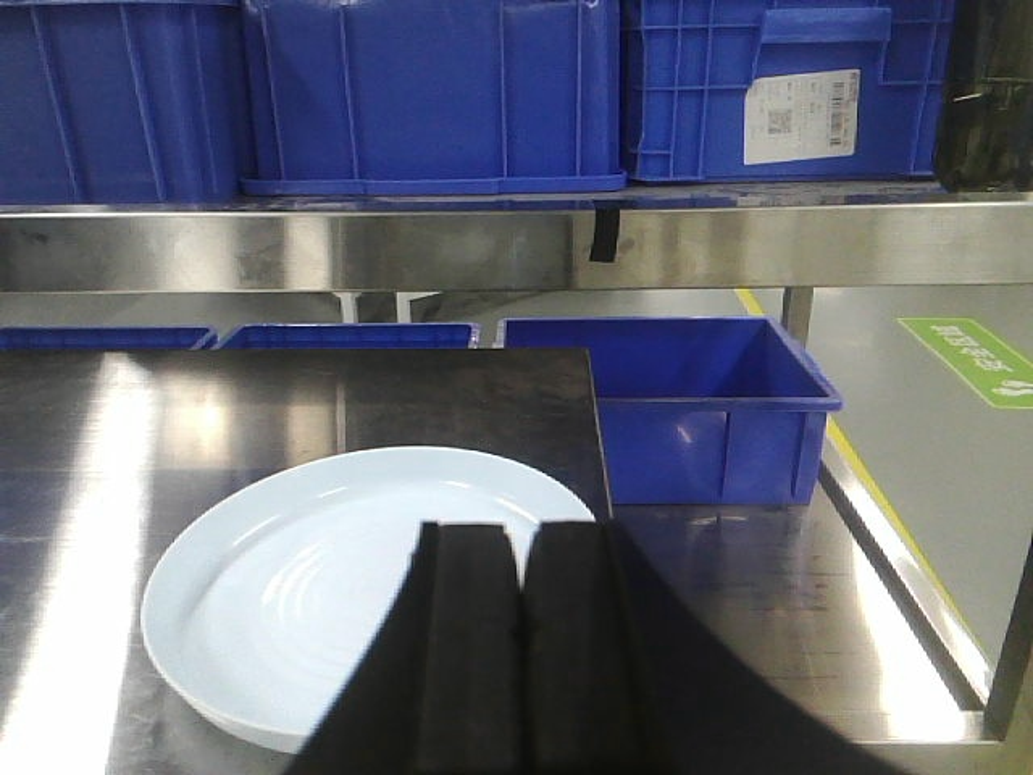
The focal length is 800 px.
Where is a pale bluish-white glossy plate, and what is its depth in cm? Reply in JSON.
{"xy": [267, 601], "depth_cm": 34.2}
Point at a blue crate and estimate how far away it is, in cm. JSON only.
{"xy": [715, 404], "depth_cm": 114.1}
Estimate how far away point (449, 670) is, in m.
0.086
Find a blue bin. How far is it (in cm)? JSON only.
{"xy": [381, 96], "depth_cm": 72.4}
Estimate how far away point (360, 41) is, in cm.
70.7
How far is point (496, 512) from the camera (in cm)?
39.4
